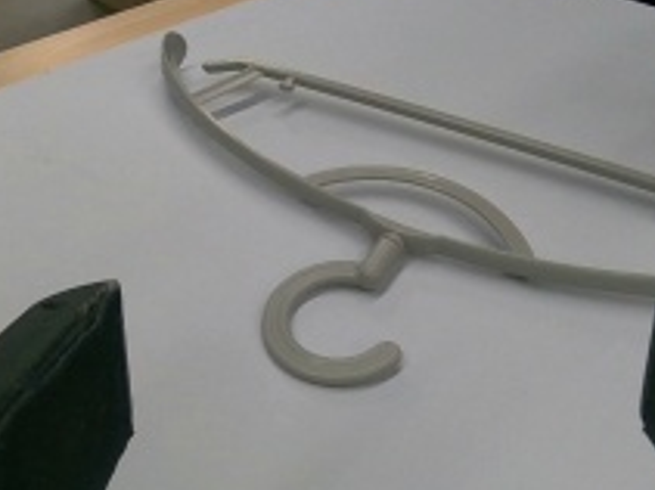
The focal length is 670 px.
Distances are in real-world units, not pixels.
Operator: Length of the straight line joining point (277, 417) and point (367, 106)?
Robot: Somewhere around 9.0 inches.
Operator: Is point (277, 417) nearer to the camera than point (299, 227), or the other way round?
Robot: Point (277, 417) sits closer.
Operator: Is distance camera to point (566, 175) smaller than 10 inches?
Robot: No.
